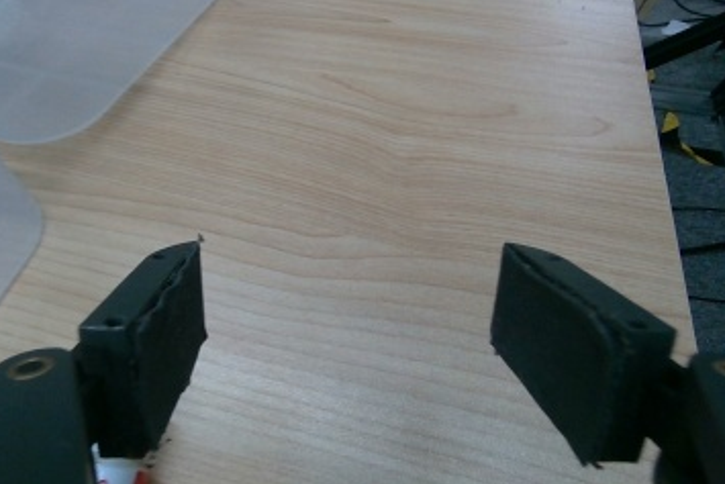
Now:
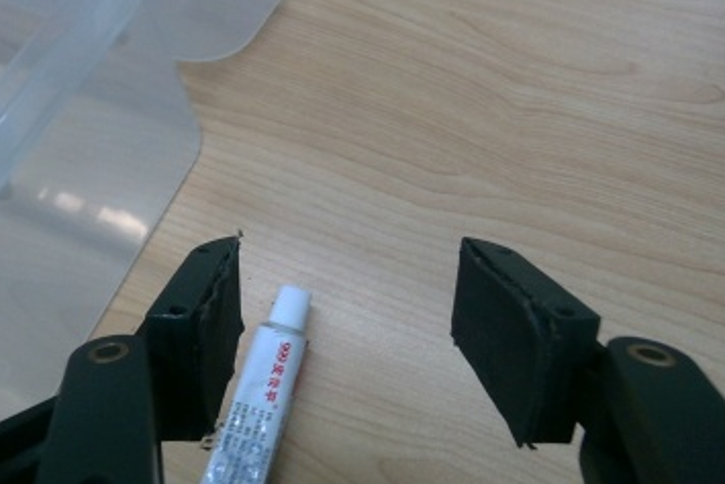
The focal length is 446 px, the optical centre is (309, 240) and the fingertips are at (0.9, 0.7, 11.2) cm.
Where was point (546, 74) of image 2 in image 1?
[426, 123]
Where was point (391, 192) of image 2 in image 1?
[263, 265]
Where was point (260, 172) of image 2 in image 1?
[109, 259]
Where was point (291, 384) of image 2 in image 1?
out of view
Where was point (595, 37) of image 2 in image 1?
[471, 84]
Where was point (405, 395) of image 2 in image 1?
out of view
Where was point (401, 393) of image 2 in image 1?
out of view
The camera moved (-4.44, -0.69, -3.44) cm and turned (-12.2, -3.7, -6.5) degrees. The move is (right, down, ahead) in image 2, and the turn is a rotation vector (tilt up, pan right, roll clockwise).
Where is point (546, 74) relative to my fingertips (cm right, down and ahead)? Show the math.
In image 1: (426, 123)
Lens distortion: small
With the camera's turn undone = (426, 123) rotated by (12.2, 3.7, 6.5) degrees = (488, 28)
Shift in x = 488 - 546 = -58 px
Pixels from centre = 488 - 309 = 179 px
Depth = (focal length * move right - pixels from centre * move ahead) / shift = (446 * (-4.44) - 179 * (-3.44)) / (-58) = (-1980.24 - (-615.76)) / (-58) = -1364.48 / (-58) = 23.5 cm
Right of the camera ~ 12.7 cm
Down from the camera ~ -8.8 cm
From the fingertips = (right, down, depth) - fingertips = (12.7, -8.8, 23.5) - (0.9, 0.7, 11.2) = (11.8, -9.5, 12.3) cm
Between the fingers? no
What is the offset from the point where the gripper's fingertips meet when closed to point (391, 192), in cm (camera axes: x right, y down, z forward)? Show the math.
In image 1: (263, 265)
Lens distortion: small
With the camera's turn undone = (263, 265) rotated by (12.2, 3.7, 6.5) degrees = (295, 166)
Shift in x = 295 - 391 = -96 px
Pixels from centre = 295 - 309 = -14 px
Depth = (focal length * move right - pixels from centre * move ahead) / shift = (446 * (-4.44) - (-14) * (-3.44)) / (-96) = (-1980.24 - 48.16) / (-96) = -2028.4 / (-96) = 21.1 cm
Right of the camera = (x - centre x) * depth / focal length = (391 - 309) * 21.1 / 446 = 3.9 cm
Down from the camera = (y - centre y) * depth / focal length = (192 - 240) * 21.1 / 446 = -2.3 cm
From the fingertips = (right, down, depth) - fingertips = (3.9, -2.3, 21.1) - (0.9, 0.7, 11.2) = (3.0, -3.0, 9.9) cm
Between the fingers? no
